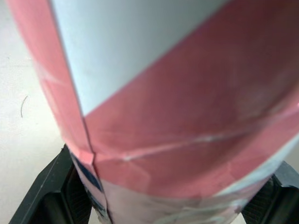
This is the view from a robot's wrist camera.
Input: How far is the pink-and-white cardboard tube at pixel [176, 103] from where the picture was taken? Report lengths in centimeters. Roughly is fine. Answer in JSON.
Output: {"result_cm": 4}
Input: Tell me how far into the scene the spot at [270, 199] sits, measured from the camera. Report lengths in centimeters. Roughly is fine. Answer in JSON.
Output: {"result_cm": 6}
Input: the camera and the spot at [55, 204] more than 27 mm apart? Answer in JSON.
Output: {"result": true}
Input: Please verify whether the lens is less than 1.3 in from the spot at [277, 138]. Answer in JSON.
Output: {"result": false}
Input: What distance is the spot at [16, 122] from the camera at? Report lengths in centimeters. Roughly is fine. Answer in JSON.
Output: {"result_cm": 12}
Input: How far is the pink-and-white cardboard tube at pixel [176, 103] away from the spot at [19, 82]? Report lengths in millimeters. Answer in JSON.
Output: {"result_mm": 125}
